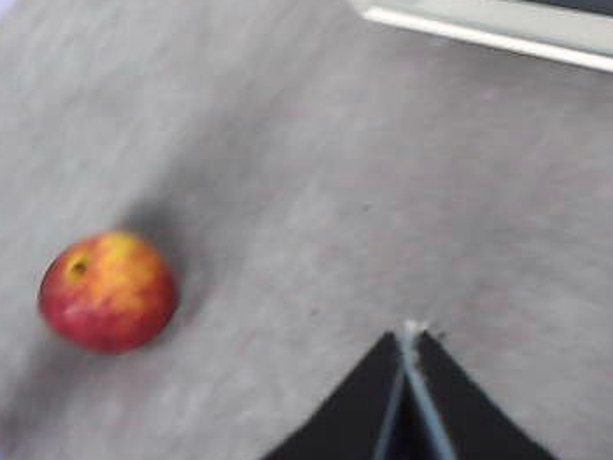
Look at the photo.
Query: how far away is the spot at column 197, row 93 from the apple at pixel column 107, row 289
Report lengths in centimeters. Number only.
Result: 20.6
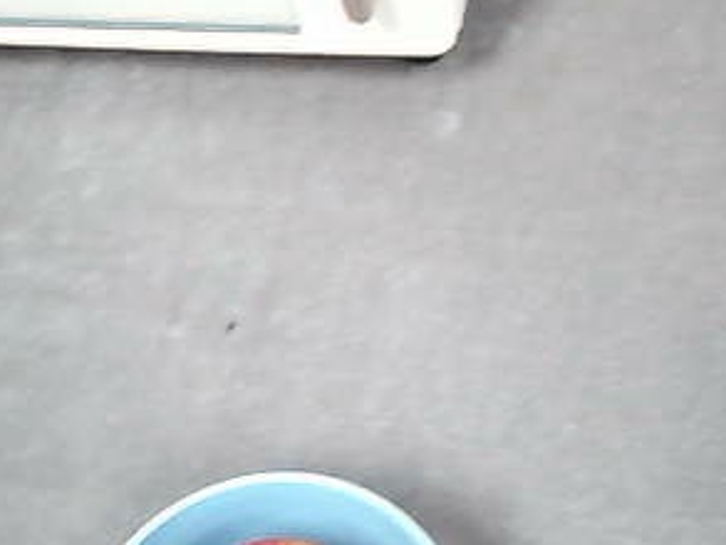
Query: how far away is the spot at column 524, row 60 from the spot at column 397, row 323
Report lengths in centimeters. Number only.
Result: 14.1
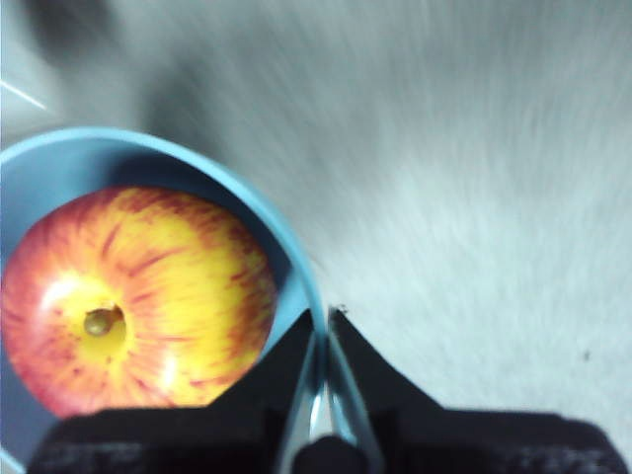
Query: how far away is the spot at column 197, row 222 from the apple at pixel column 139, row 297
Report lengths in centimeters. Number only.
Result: 2.6
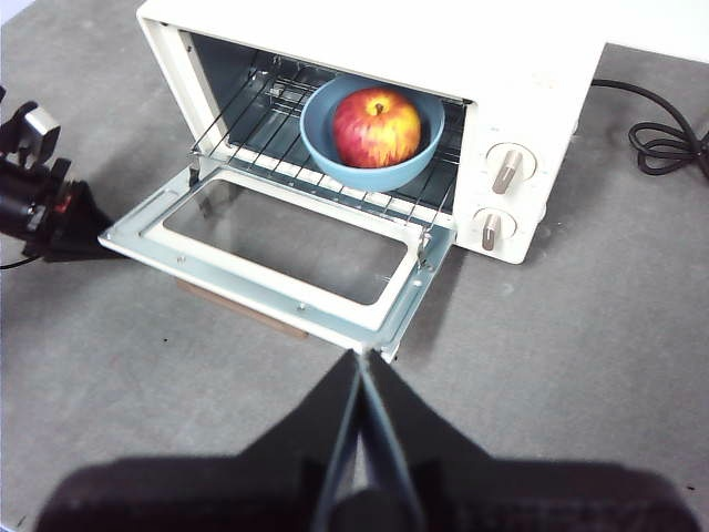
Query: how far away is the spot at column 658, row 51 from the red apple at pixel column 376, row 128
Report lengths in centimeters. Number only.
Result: 48.3
